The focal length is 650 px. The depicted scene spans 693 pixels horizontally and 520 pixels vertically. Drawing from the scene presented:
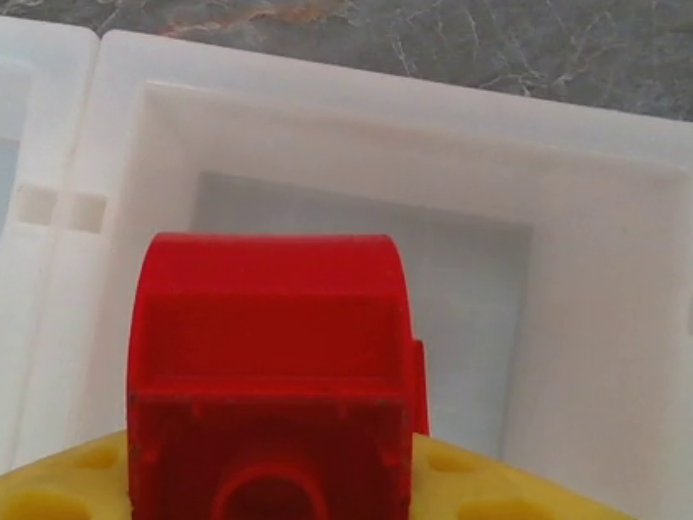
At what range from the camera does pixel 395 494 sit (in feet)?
0.236

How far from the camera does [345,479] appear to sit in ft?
0.222

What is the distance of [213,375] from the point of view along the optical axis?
0.215ft

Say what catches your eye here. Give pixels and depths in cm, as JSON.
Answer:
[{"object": "red brick", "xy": [271, 395], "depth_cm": 6.3}]

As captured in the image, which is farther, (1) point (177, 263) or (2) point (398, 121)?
(2) point (398, 121)

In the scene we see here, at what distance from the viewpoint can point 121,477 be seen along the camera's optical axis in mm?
75

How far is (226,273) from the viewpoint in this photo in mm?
69

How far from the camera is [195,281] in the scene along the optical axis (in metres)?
0.067

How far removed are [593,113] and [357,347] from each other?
78 millimetres

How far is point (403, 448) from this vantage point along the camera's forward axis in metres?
0.067

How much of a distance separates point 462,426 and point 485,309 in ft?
0.113

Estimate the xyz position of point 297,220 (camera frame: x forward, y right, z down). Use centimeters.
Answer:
(19.1, -1.5, -1.2)

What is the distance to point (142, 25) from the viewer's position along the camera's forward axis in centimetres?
19.5

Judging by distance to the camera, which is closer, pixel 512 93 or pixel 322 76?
pixel 322 76

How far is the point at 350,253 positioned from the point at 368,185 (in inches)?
4.17

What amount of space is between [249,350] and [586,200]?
0.351 feet

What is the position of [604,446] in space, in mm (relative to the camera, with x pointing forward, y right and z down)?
(137, 51, 37)
